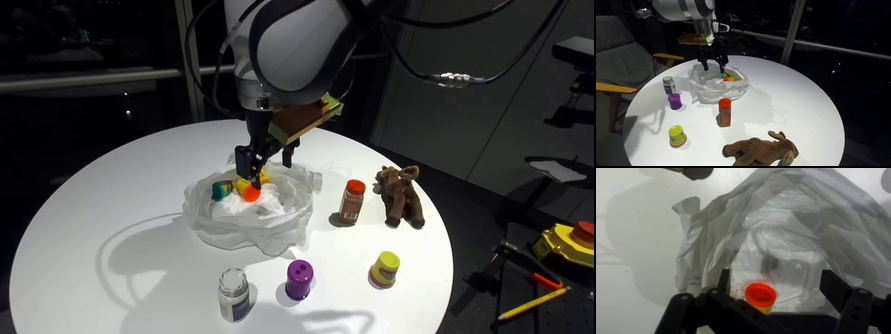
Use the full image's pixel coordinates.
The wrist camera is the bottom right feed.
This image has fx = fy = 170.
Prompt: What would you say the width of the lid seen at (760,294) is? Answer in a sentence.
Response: I'd estimate 5.1 cm.

